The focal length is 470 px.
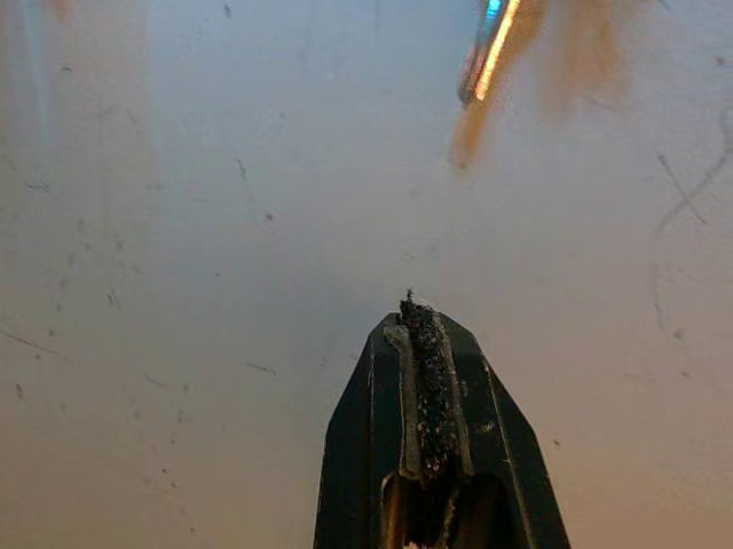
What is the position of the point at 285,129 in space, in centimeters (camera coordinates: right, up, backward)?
(-2.1, 3.7, -12.2)

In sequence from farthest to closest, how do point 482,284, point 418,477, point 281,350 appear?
point 281,350, point 482,284, point 418,477

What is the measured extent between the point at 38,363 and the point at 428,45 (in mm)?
176

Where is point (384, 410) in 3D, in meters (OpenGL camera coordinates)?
(0.003, -0.023, -0.074)

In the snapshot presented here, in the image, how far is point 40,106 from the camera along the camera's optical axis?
5.50 inches

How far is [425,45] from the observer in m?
0.107

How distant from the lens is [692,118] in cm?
9.8

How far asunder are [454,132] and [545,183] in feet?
0.081

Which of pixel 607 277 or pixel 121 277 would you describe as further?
pixel 121 277

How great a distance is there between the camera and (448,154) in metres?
0.112

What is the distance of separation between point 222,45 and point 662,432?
0.151m

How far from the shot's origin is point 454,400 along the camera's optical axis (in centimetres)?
7.4

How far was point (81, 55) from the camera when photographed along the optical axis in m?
0.131

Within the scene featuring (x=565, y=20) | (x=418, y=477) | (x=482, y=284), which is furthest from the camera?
(x=482, y=284)

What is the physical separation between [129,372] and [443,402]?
13.1 cm

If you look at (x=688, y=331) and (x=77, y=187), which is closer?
(x=688, y=331)

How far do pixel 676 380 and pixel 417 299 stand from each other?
2.62 inches

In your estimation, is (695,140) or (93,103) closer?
(695,140)

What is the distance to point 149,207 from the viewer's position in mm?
140

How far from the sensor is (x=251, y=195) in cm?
13.0

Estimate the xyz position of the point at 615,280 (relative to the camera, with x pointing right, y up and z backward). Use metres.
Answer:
(0.060, -0.003, -0.111)

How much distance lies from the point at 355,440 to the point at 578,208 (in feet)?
0.247

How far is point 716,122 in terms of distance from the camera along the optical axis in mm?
98
